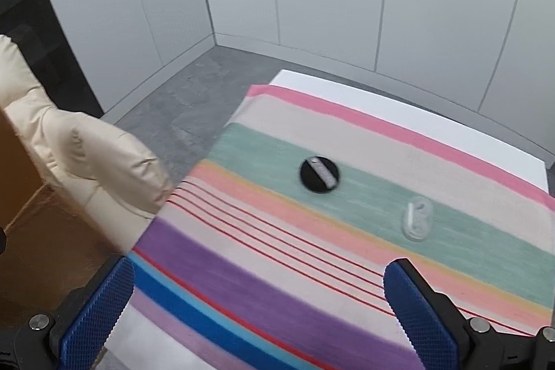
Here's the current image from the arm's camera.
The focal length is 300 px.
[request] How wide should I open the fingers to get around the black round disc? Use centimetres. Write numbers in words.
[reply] Five centimetres.
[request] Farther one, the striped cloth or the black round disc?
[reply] The black round disc.
